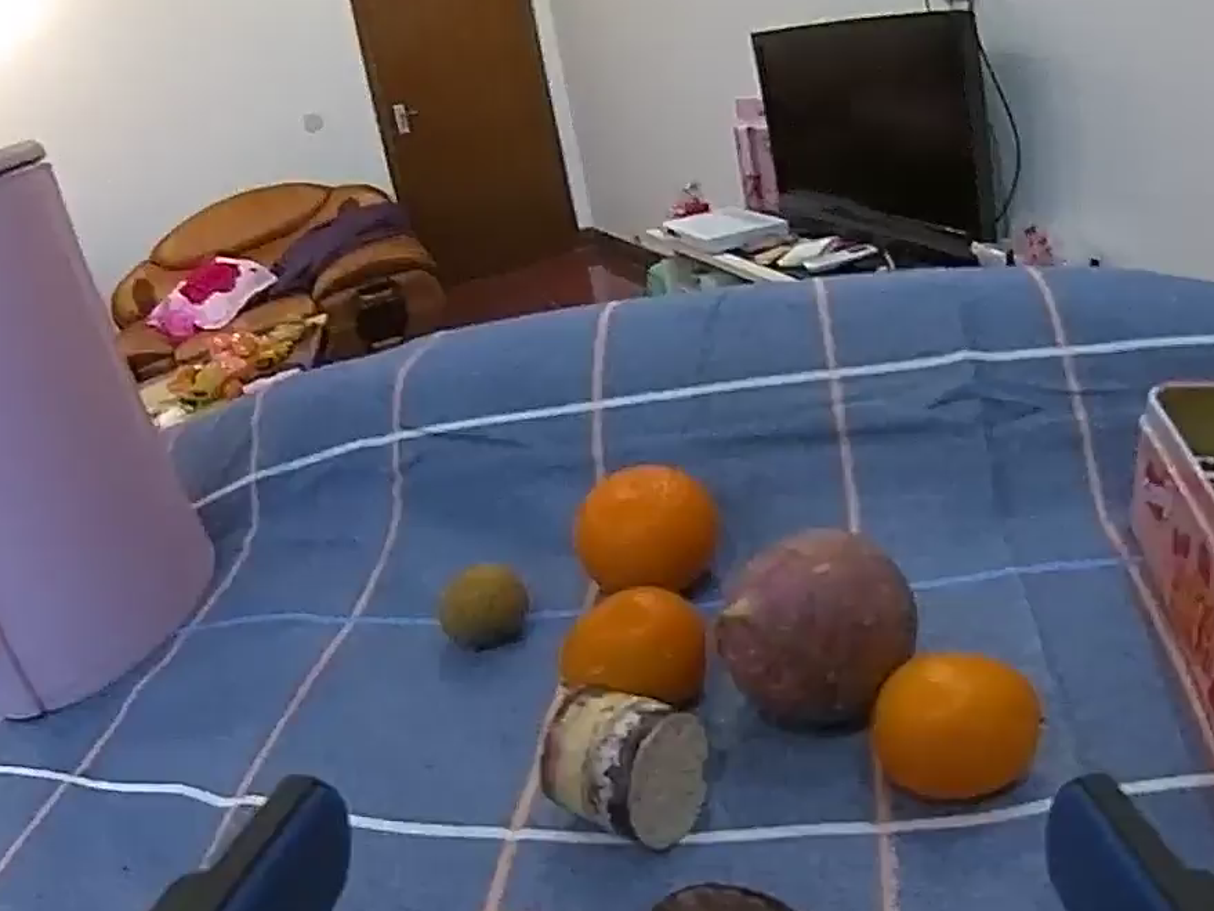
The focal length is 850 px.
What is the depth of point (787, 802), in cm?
19.6
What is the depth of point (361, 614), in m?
0.292
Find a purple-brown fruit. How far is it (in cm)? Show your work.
Location: (822, 617)
Endpoints: (757, 709), (873, 545)
Size in pixels = √((873 - 757)² + (709 - 545)²) = 201 px
True size ≈ 4.9 cm
Distance = focal length × true size / size in pixels = 850 × 4.9 / 201 = 20.7 cm
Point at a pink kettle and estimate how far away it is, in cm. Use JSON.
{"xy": [31, 491], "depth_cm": 24.9}
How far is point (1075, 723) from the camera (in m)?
0.198
